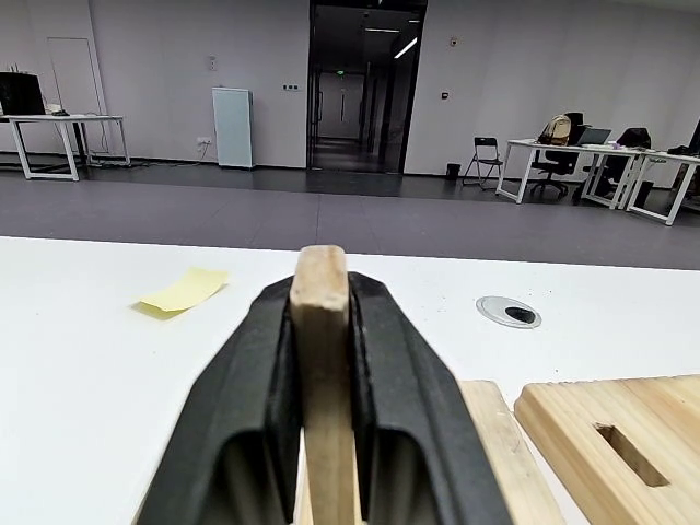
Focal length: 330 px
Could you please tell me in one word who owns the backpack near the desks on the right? Unknown
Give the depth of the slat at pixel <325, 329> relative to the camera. about 69 millimeters
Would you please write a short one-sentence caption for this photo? A robot's-eye view across a white table in a quiet office with desks and chairs in the background.
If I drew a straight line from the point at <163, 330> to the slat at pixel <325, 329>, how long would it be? about 228 millimeters
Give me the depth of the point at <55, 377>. about 204 millimeters
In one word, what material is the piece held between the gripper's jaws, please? Wood
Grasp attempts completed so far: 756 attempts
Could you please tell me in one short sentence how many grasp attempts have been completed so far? So far, 756 grasp attempts have been completed.
